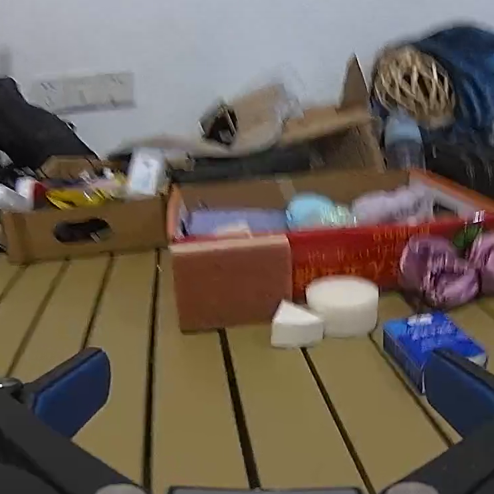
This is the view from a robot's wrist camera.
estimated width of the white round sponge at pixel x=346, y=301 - 2 inches.
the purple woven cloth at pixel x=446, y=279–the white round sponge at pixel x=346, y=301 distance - 4 inches.
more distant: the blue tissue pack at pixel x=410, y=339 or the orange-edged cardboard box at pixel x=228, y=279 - The orange-edged cardboard box.
